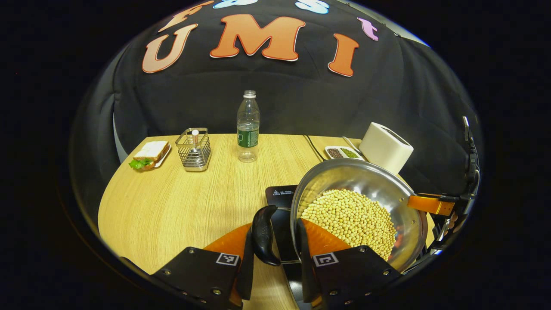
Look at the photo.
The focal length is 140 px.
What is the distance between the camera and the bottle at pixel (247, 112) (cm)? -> 34.3 cm
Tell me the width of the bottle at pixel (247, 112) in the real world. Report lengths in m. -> 0.062 m
